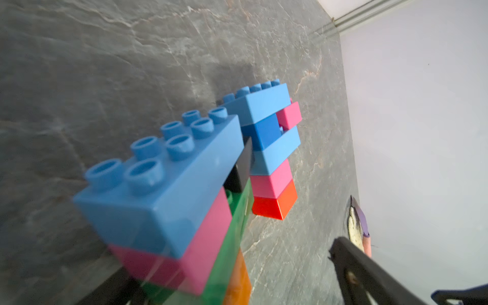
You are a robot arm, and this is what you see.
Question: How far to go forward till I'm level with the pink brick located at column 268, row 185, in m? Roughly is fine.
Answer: 0.04 m

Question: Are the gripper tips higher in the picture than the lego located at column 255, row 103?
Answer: No

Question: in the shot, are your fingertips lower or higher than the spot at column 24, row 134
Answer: Lower

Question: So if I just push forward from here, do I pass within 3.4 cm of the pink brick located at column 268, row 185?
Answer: Yes

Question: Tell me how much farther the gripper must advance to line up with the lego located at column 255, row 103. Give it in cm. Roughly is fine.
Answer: 6 cm

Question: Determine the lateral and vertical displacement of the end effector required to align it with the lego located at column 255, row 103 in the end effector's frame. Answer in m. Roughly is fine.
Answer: Right: 0.01 m / up: 0.06 m

